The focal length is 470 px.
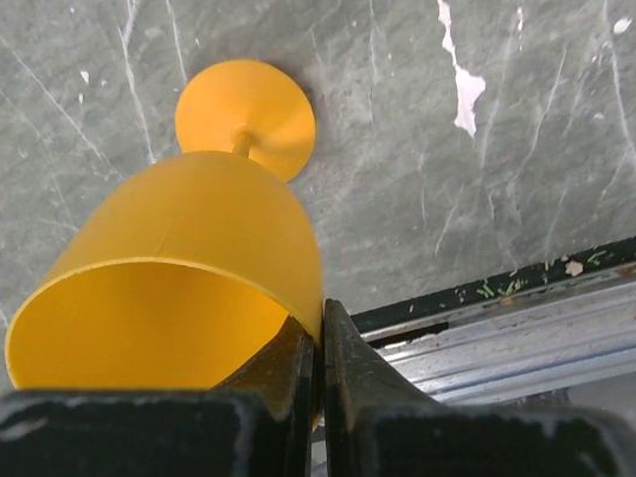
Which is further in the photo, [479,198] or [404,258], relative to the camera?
[404,258]

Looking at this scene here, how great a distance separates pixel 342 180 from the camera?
28.3 centimetres

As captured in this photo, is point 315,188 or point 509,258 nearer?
point 315,188

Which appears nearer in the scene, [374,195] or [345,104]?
[345,104]

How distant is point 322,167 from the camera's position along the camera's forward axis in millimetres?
280

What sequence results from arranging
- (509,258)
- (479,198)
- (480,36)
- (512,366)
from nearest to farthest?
(480,36) → (479,198) → (509,258) → (512,366)

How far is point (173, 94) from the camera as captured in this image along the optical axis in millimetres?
261

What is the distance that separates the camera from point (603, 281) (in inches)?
12.67

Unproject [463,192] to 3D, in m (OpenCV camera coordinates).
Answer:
(0.090, -0.028, 0.284)

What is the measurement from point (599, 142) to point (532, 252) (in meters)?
0.079

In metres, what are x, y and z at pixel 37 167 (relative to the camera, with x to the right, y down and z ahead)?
(-0.173, -0.044, 0.287)

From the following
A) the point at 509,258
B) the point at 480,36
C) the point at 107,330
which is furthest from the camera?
the point at 509,258

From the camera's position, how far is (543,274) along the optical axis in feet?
1.074

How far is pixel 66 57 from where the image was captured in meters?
0.254

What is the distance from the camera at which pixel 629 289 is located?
0.317 meters

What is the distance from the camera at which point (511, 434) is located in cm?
3.5

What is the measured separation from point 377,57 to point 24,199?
9.36 inches

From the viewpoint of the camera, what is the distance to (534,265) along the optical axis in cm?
32.4

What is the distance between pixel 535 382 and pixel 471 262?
0.429 feet

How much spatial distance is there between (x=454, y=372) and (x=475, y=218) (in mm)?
136

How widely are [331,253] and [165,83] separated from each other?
0.144 m

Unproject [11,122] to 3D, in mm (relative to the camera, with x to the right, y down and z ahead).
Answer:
(-180, -68, 274)

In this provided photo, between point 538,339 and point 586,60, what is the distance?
0.646ft
